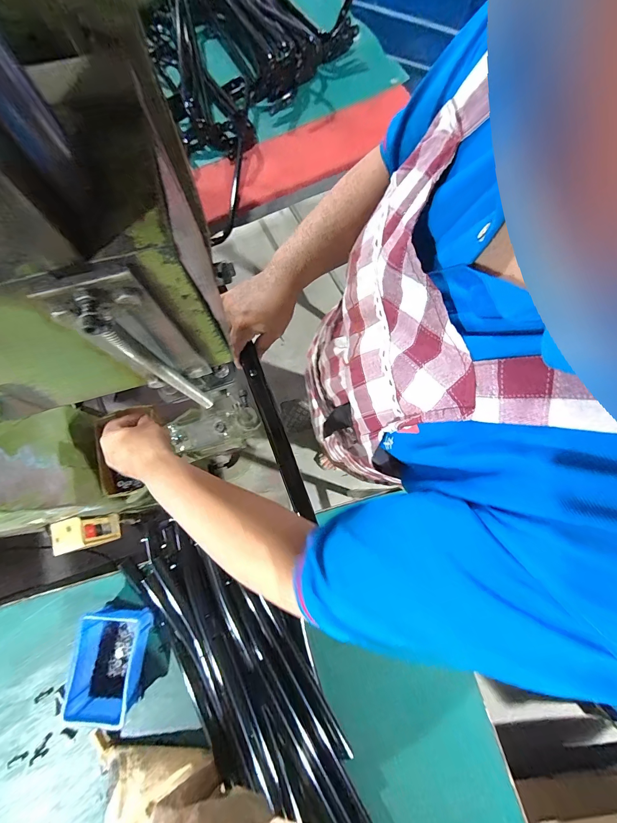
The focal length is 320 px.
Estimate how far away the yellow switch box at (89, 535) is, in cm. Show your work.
Endpoints: (50, 540), (120, 522)
Real size: about 12.6 cm
Size in the image = sqrt((120 - 50)^2 + (540 - 522)^2) = 72 px
Distance from the camera = focal length * real size / size in the image = 320 * 12.6 / 72 = 56.0 cm
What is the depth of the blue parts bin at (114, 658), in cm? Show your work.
Endpoints: (122, 608), (96, 728)
Real size: about 19.7 cm
Size in the image = sqrt((122 - 96)^2 + (728 - 608)^2) = 123 px
Distance from the camera = focal length * real size / size in the image = 320 * 19.7 / 123 = 51.3 cm
